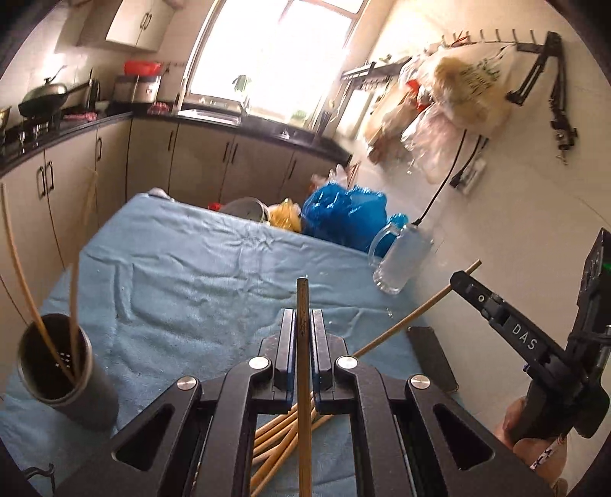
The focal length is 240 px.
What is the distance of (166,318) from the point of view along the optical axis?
0.864ft

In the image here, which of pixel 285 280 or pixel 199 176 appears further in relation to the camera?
pixel 199 176

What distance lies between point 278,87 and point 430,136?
59.27 inches

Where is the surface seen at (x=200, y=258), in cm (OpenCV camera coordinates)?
(-17.7, 0.5, 37.8)

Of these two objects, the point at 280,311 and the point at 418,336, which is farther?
the point at 418,336

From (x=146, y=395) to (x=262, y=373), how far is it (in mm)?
213

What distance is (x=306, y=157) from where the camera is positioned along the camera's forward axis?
1327mm

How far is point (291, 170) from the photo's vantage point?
1363mm

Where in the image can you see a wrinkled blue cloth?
(183, 268)

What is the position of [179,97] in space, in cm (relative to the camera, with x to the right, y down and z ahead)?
(-86.3, -110.2, 119.3)

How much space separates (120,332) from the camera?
213 mm

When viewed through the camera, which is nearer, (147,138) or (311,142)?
(147,138)

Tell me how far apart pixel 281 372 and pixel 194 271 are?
318 millimetres

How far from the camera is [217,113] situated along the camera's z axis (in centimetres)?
141.0

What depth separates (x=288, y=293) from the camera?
394 millimetres

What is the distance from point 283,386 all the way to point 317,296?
0.343 meters

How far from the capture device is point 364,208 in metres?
0.709

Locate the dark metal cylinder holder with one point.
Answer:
(65, 379)

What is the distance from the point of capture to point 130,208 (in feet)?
1.289
